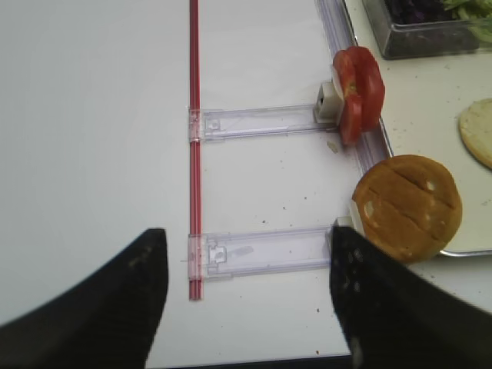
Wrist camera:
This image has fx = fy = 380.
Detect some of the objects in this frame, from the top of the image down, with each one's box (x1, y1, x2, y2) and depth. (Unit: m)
clear plastic container: [363, 0, 492, 59], 0.407 m
red strip: [189, 0, 203, 301], 0.314 m
white tray: [345, 0, 492, 256], 0.402 m
red tomato slice: [347, 46, 385, 131], 0.329 m
red tomato slice: [333, 50, 357, 97], 0.354 m
red tomato slice: [340, 94, 363, 145], 0.333 m
beige round patty: [352, 155, 462, 264], 0.288 m

